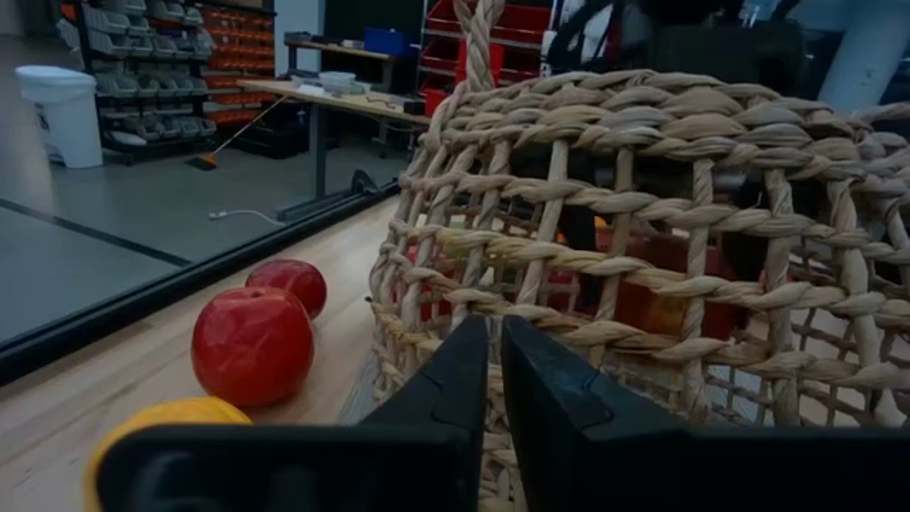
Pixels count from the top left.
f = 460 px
[request] Which is it in the photo: is the basket at (762, 140) to the left or to the right of the red apple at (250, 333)?
(a) right
(b) left
[reply] (a) right
[request] Seen from the camera, does the basket at (762, 140) have to move closer or farther to get over to the red apple?
(a) closer
(b) farther
[reply] (b) farther
[request] Toward the basket at (762, 140) in the image: is the red apple moved up or down?
(a) up
(b) down
[reply] (a) up
